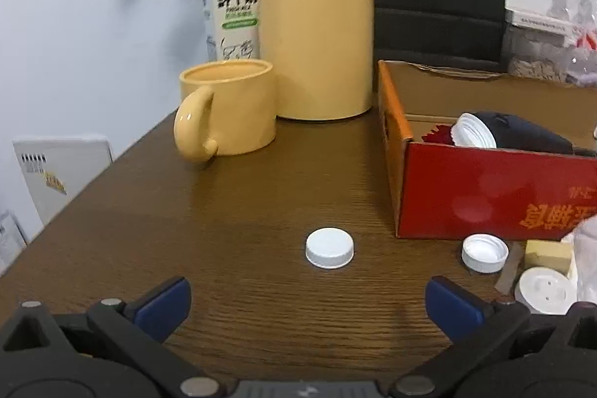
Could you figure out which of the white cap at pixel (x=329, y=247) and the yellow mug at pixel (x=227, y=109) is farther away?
yellow mug

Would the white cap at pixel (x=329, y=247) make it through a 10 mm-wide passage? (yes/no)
No

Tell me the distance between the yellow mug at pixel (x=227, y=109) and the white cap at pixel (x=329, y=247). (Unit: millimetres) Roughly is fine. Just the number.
174

